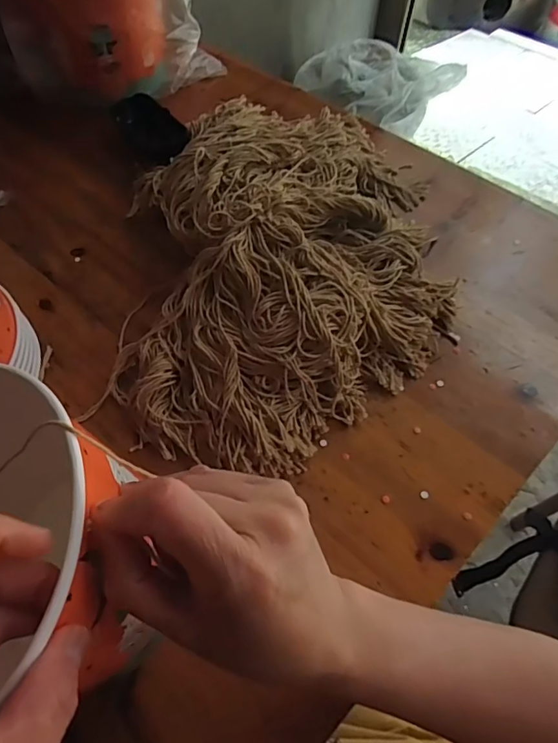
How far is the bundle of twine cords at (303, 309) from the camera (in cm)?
41.6
